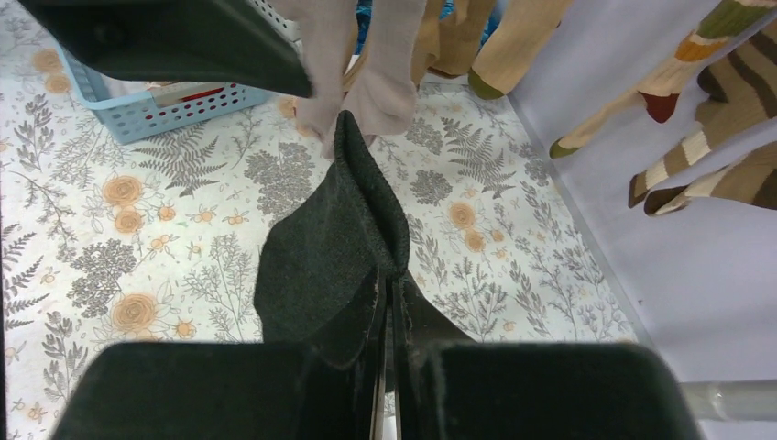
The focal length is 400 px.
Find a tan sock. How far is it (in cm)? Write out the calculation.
Location: (513, 45)
Endpoints: (498, 26), (539, 51)
Span in pixels = √((539 − 498)² + (51 − 26)²) = 48 px
Actual span ≈ 6.5 cm
Distance = focal length × actual span / span in pixels = 400 × 6.5 / 48 = 54.2 cm
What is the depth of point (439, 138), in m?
0.613
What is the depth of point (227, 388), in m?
0.032
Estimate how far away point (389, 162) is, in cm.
57.2
